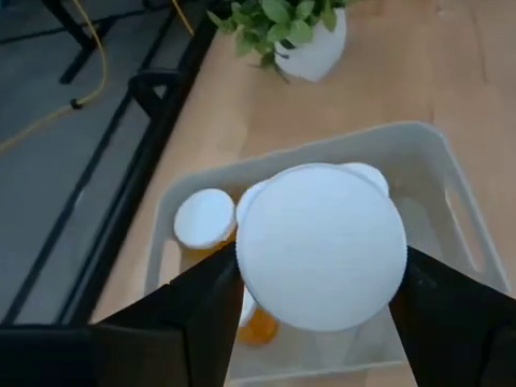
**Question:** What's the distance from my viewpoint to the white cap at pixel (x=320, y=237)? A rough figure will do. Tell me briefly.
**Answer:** In camera coordinates, the white cap at pixel (x=320, y=237) has a depth of 9 cm.

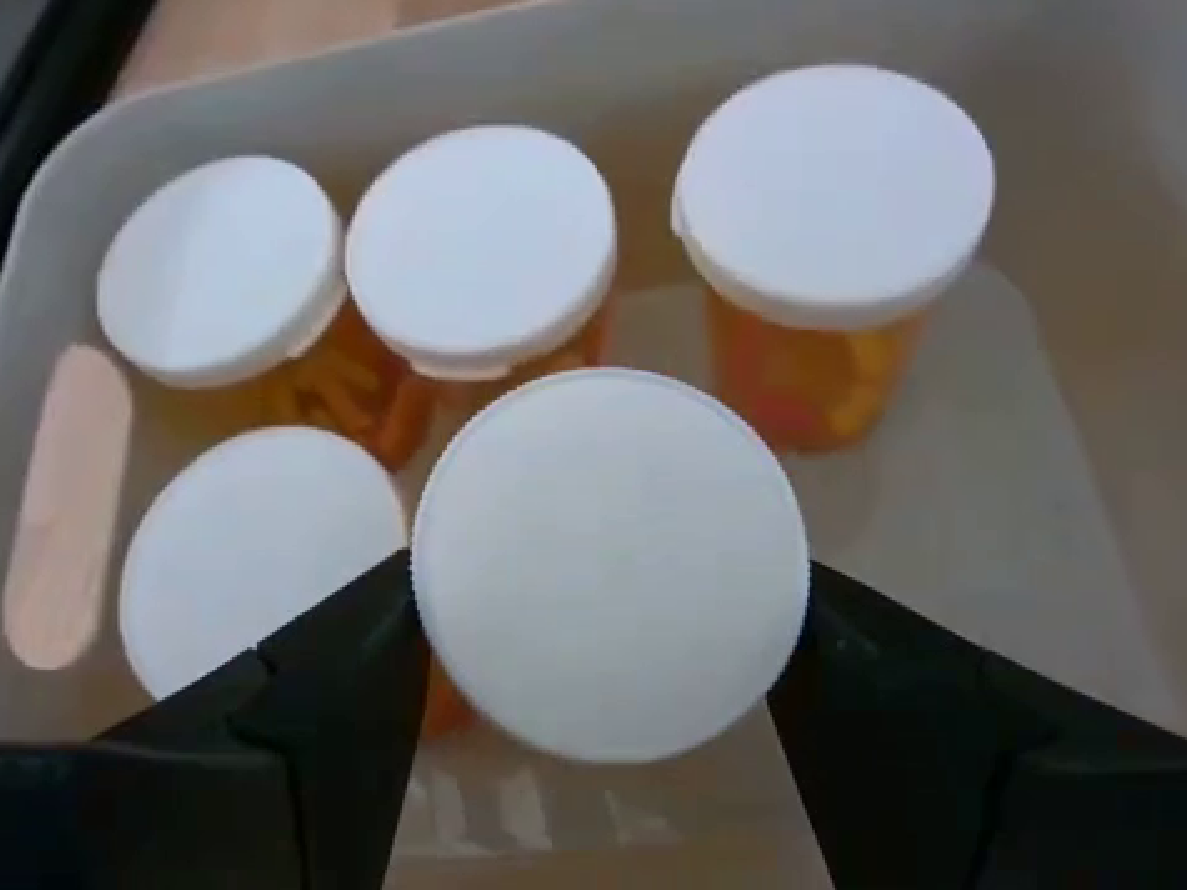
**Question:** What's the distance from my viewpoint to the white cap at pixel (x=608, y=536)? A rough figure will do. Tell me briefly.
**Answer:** In camera coordinates, the white cap at pixel (x=608, y=536) has a depth of 10 cm.

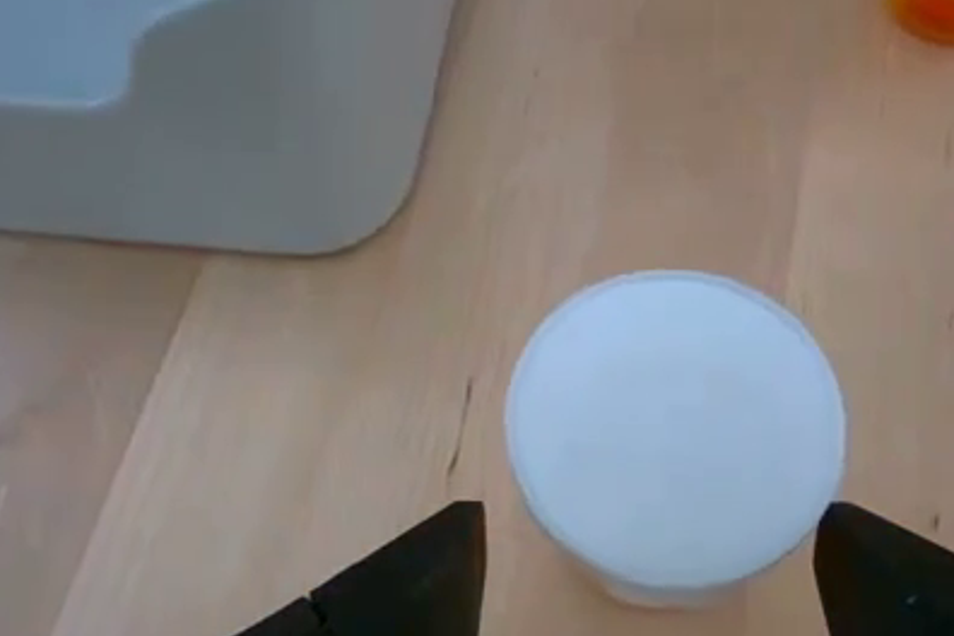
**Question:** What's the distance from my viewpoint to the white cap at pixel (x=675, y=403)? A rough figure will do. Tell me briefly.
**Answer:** In camera coordinates, the white cap at pixel (x=675, y=403) has a depth of 11 cm.

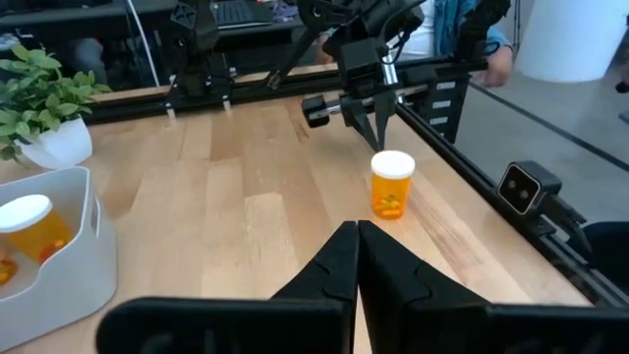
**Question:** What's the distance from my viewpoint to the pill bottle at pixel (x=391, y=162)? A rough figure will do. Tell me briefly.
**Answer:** In camera coordinates, the pill bottle at pixel (x=391, y=162) has a depth of 34 cm.

